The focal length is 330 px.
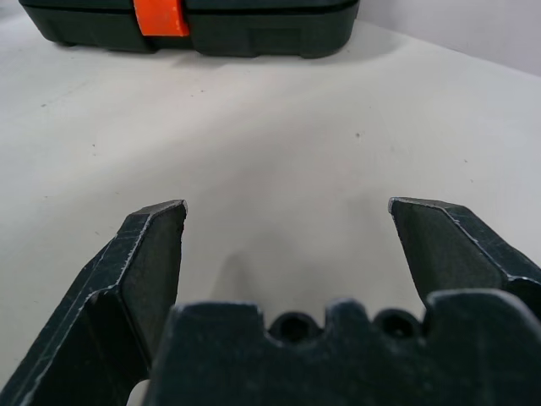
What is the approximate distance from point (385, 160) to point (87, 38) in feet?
0.722

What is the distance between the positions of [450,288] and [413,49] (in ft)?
0.684

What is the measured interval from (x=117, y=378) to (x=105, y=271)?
0.019m

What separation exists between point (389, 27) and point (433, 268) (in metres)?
0.229

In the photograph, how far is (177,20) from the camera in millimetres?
201

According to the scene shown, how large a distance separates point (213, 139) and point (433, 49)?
17.0 cm

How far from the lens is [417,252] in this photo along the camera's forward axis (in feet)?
0.286

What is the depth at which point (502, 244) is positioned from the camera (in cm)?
6.4

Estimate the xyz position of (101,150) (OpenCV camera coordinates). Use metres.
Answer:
(-0.081, -0.024, 0.163)

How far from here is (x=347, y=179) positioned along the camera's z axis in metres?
0.149

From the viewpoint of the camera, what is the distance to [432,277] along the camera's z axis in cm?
7.9

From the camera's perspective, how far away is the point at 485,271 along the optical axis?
6.1 cm

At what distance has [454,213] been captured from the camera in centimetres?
7.3

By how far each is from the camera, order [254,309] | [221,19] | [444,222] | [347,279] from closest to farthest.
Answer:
[254,309], [444,222], [347,279], [221,19]

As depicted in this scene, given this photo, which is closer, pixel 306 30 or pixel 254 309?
pixel 254 309

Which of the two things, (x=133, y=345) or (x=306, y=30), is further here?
(x=306, y=30)

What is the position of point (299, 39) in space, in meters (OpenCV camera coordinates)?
(0.021, -0.101, 0.207)

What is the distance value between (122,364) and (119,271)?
0.017m

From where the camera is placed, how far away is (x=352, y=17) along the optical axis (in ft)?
0.683

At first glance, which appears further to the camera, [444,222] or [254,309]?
[444,222]

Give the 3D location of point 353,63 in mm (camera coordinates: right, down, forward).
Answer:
(57, -90, 217)

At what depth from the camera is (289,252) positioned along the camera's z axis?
0.123 meters

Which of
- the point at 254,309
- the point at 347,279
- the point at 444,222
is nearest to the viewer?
the point at 254,309
